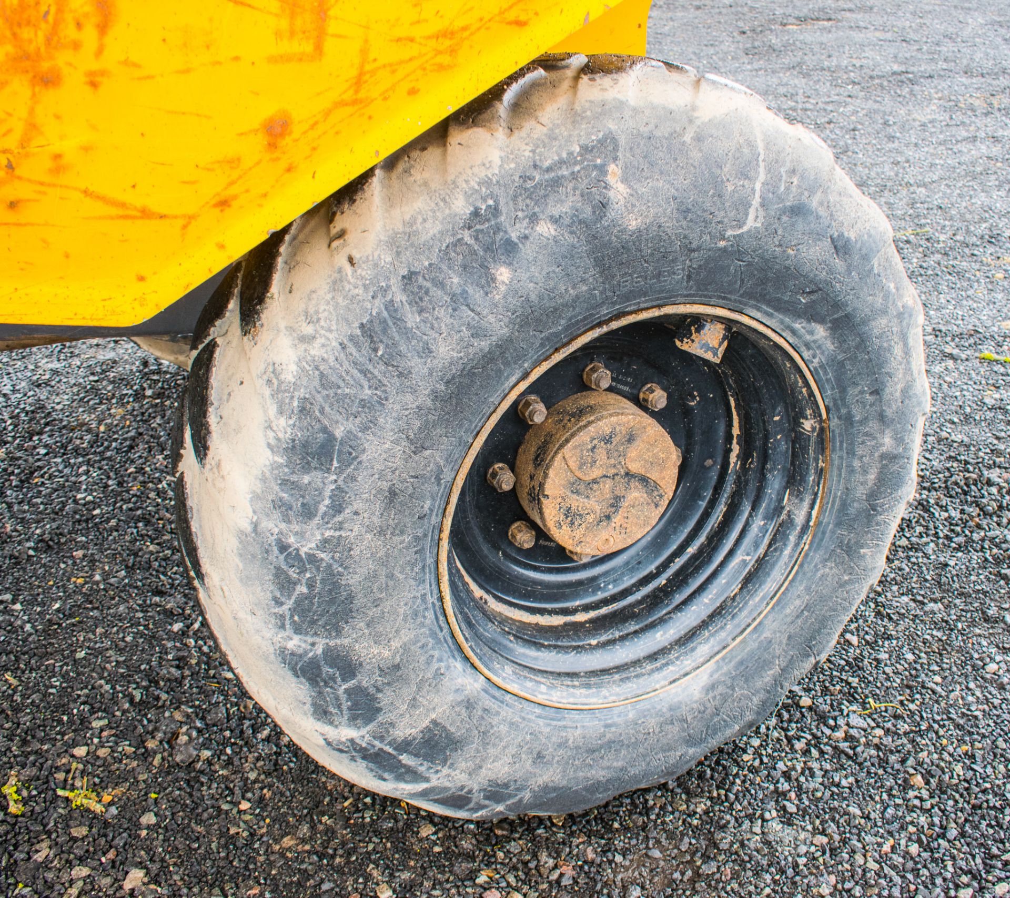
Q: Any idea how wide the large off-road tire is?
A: 0.85 m.
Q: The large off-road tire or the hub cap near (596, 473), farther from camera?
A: The hub cap.
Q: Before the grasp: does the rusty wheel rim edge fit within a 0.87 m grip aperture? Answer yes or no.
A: Yes.
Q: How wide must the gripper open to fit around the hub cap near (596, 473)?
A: 0.18 m.
